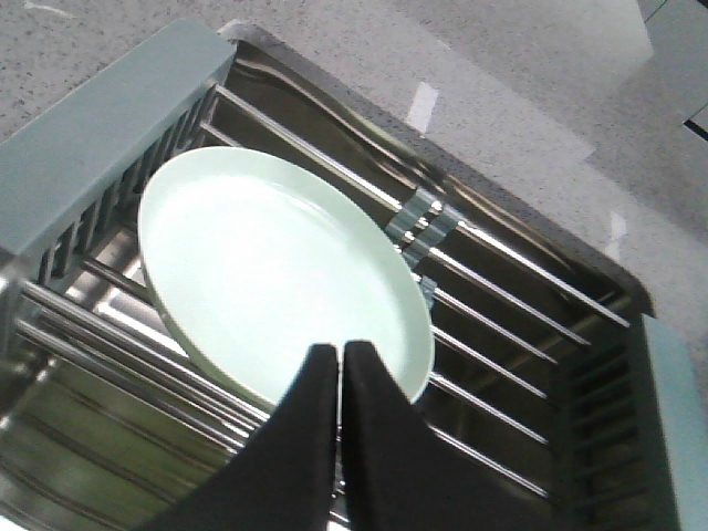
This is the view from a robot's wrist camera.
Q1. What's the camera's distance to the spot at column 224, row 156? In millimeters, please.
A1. Approximately 321 mm.

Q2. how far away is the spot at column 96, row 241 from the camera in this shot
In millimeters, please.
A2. Approximately 281 mm.

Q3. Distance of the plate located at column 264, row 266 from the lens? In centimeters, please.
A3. Approximately 31.7 cm.

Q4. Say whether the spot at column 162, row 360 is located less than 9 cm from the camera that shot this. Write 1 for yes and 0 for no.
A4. 0

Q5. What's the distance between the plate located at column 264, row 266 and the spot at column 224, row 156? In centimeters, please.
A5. Approximately 6.9 cm.

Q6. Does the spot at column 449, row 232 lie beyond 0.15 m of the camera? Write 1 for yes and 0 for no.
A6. 1

